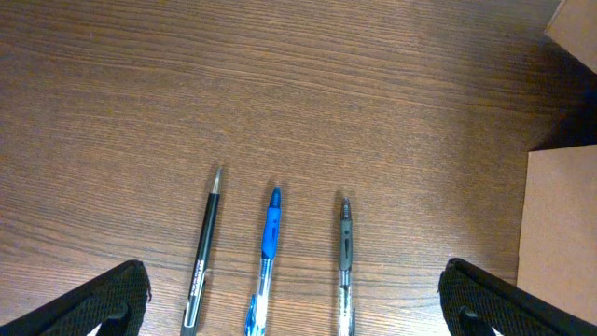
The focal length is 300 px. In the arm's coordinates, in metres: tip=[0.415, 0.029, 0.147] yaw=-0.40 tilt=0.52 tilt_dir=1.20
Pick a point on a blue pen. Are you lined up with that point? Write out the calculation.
Blue pen: pixel (257, 309)
Going straight down, the gripper lands at: (301, 220)
Gap right in the image ≈ -0.033 m
Gap up in the image ≈ -0.070 m
Image right, in the arm's axes = (cos(yaw), sin(yaw)) = (cos(-0.40), sin(-0.40)) = (0.921, -0.389)
Image up, in the arm's axes = (-sin(yaw), cos(yaw)) = (0.389, 0.921)
Move = gap right × image right + gap up × image up = -0.033 × (0.921, -0.389) + (-0.070) × (0.389, 0.921) = (-0.058, -0.052) m
Goal = tip + move = (0.415, 0.029) + (-0.058, -0.052) = (0.357, -0.023) m
Distance to move = √((-0.058)² + (-0.052)²) = 0.078 m
Lined up (within 0.02 m)? 0.078 ≥ 0.02, so no
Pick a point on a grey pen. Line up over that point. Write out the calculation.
Grey pen: pixel (345, 258)
Going straight down, the gripper lands at: (301, 220)
Gap right in the image ≈ 0.037 m
Gap up in the image ≈ -0.029 m
Image right, in the arm's axes = (cos(yaw), sin(yaw)) = (cos(-0.40), sin(-0.40)) = (0.921, -0.389)
Image up, in the arm's axes = (-sin(yaw), cos(yaw)) = (0.389, 0.921)
Move = gap right × image right + gap up × image up = 0.037 × (0.921, -0.389) + (-0.029) × (0.389, 0.921) = (0.023, -0.041) m
Goal = tip + move = (0.415, 0.029) + (0.023, -0.041) = (0.438, -0.012) m
Distance to move = √(0.023² + (-0.041)²) = 0.047 m
Lined up to begin with (within 0.02 m)? 0.047 ≥ 0.02, so no
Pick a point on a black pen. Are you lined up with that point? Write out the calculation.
Black pen: pixel (198, 281)
Going straight down, the gripper lands at: (301, 220)
Gap right in the image ≈ -0.082 m
Gap up in the image ≈ -0.049 m
Image right, in the arm's axes = (cos(yaw), sin(yaw)) = (cos(-0.40), sin(-0.40)) = (0.921, -0.389)
Image up, in the arm's axes = (-sin(yaw), cos(yaw)) = (0.389, 0.921)
Move = gap right × image right + gap up × image up = -0.082 × (0.921, -0.389) + (-0.049) × (0.389, 0.921) = (-0.095, -0.013) m
Goal = tip + move = (0.415, 0.029) + (-0.095, -0.013) = (0.320, 0.016) m
Distance to move = √((-0.095)² + (-0.013)²) = 0.096 m
Lined up (within 0.02 m)? 0.096 ≥ 0.02, so no
